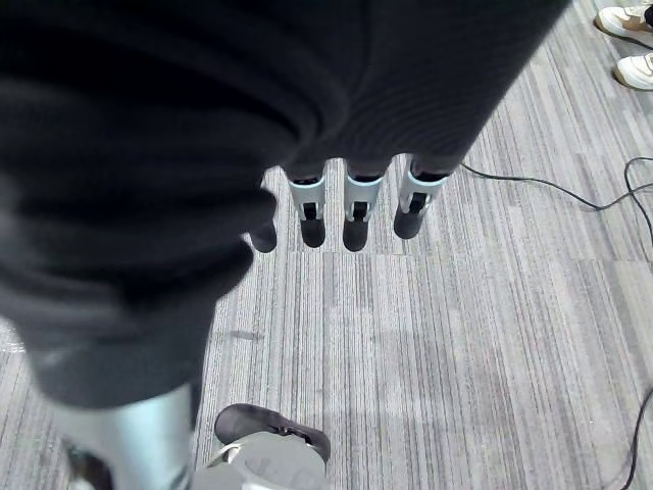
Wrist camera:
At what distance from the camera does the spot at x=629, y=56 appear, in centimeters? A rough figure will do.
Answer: 109 centimeters
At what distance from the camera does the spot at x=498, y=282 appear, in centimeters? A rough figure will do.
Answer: 70 centimeters
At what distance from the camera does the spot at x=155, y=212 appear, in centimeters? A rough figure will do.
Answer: 6 centimeters
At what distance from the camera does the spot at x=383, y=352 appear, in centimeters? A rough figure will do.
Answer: 62 centimeters
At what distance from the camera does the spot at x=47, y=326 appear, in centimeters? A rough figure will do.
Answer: 6 centimeters
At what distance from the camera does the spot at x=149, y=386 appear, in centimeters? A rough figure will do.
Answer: 8 centimeters
